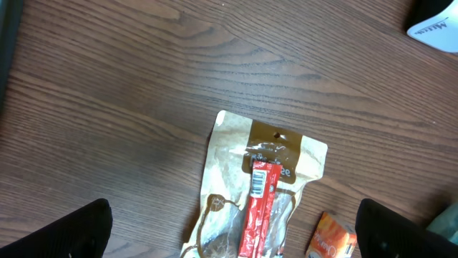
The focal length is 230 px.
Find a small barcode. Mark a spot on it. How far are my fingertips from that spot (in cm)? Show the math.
Where the fingertips would meet: pixel (227, 212), depth ≈ 9.5 cm
Small barcode: pixel (258, 180), depth ≈ 26.4 cm
Forward = object depth - fingertip depth = 26.4 - 9.5 = 16.9 cm
Right of the fingertips ≈ 3.3 cm
Down from the fingertips ≈ 2.4 cm
Total distance = √(forward² + right² + down²) = √(16.9² + 3.3² + 2.4²) = 17.4 cm
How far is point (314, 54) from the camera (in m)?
0.288
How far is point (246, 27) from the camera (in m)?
0.269
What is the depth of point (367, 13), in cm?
29.0
